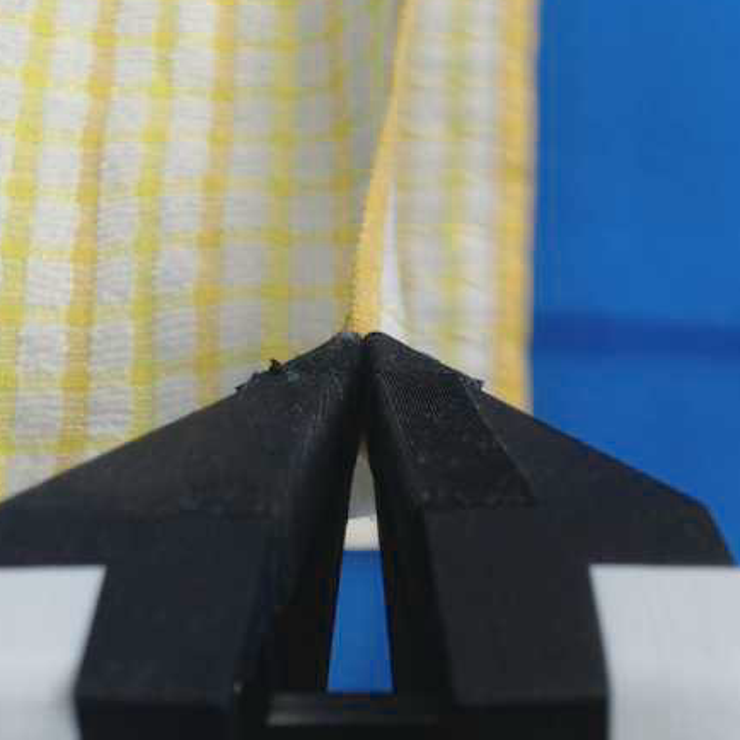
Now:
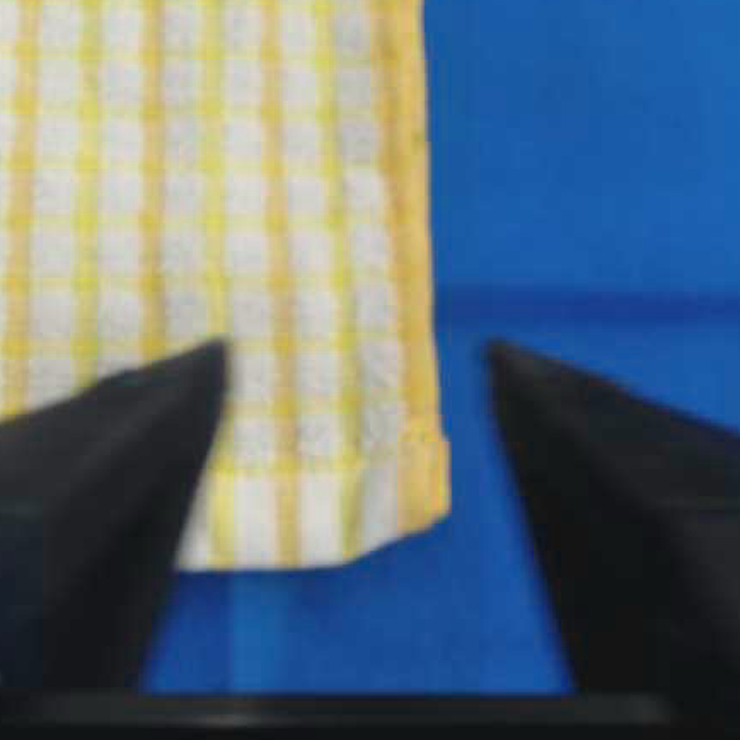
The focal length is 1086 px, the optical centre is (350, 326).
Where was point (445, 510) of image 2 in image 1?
hidden
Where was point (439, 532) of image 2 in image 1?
hidden
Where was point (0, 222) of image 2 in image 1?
[80, 198]
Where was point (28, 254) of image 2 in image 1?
[105, 229]
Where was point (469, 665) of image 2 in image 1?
hidden
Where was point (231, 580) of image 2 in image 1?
hidden
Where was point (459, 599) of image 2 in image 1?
hidden
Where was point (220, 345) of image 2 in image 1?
moved
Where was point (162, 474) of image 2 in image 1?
on the gripper
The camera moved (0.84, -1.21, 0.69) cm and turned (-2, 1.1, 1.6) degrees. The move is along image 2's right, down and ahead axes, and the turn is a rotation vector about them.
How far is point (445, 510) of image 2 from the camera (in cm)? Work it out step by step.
Same point in image 1: hidden, so can't triangulate
Depth by eye: about 22.2 cm
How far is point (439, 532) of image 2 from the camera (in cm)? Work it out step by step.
Same point in image 1: hidden, so can't triangulate
Depth by eye: about 22.6 cm
